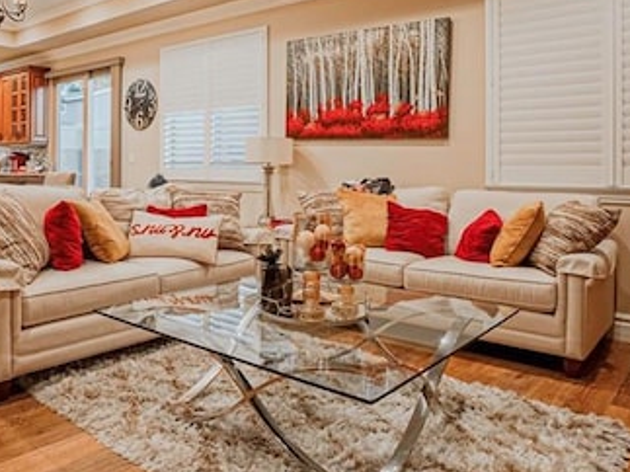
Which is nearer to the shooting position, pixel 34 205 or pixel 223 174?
pixel 34 205

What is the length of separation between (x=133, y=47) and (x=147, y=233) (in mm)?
3867

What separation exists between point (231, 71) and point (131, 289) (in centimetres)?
327

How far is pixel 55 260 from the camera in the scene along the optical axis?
3.06 m

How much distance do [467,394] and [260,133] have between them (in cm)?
334

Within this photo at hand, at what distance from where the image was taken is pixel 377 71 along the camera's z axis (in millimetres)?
4791

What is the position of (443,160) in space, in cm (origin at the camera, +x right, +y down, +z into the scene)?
(96, -59, 463)

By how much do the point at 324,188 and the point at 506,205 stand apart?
5.35 feet

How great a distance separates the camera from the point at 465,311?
2779 millimetres

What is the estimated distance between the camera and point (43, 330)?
2.67m

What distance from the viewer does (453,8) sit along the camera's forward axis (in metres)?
4.46

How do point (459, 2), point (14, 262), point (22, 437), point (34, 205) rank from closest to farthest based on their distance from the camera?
point (22, 437) → point (14, 262) → point (34, 205) → point (459, 2)

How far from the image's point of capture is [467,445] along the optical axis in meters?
2.46

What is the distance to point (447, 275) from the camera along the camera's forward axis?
3.58 meters

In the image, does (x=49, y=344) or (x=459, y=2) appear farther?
(x=459, y=2)

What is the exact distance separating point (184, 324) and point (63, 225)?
1.22m

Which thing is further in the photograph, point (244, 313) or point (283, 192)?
point (283, 192)

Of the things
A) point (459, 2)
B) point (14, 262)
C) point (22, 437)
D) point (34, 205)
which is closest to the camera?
point (22, 437)

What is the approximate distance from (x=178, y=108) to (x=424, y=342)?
15.3 ft

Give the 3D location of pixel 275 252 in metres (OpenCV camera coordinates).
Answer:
(-0.19, 0.07, 2.71)

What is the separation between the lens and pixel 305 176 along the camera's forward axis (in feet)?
17.4

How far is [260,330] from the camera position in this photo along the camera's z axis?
234cm

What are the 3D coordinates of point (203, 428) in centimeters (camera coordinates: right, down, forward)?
(-46, 77, 241)
